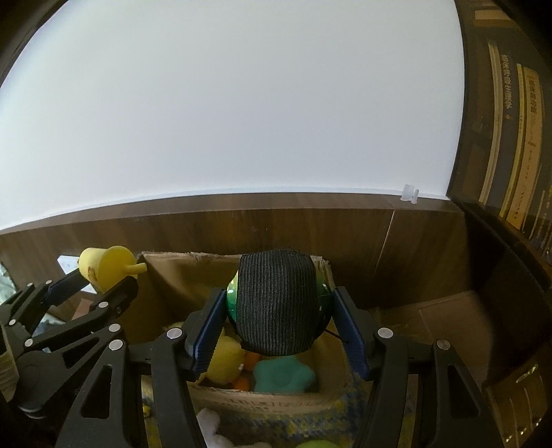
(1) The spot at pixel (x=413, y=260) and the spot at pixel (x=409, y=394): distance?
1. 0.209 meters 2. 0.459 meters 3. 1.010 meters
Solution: 1
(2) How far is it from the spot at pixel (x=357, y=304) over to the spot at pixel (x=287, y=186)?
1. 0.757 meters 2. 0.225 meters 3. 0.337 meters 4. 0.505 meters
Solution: 2
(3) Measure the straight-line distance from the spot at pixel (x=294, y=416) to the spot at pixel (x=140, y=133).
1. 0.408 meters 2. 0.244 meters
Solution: 1
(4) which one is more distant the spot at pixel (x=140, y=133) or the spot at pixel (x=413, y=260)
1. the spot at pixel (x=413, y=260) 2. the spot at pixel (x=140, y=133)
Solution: 1
